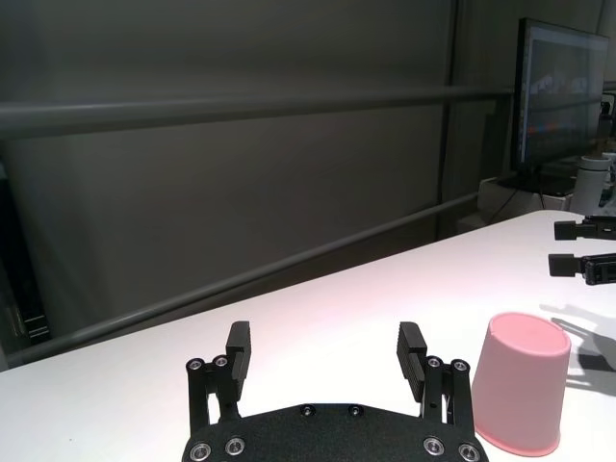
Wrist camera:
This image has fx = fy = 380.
Query: Distance from camera: which is greater, the cup at (520, 380) or the spot at (120, 150)?
Result: spot at (120, 150)
Query: Distance from camera: which is greater, the monitor at (563, 96) or the spot at (150, 248)?
Result: monitor at (563, 96)
Query: Distance from camera: which is greater, the spot at (156, 286) or the spot at (543, 243)?
Result: spot at (156, 286)
Query: Distance from camera: which is greater, the spot at (326, 64) or the spot at (41, 171)?
Result: spot at (326, 64)
Query: Check whether the distance from the camera to the spot at (314, 14) exceeds 70 centimetres. Answer yes or no.
Result: yes
Query: Between the monitor at (563, 96) and the cup at (520, 380), how far is it in cm?
Result: 115.1
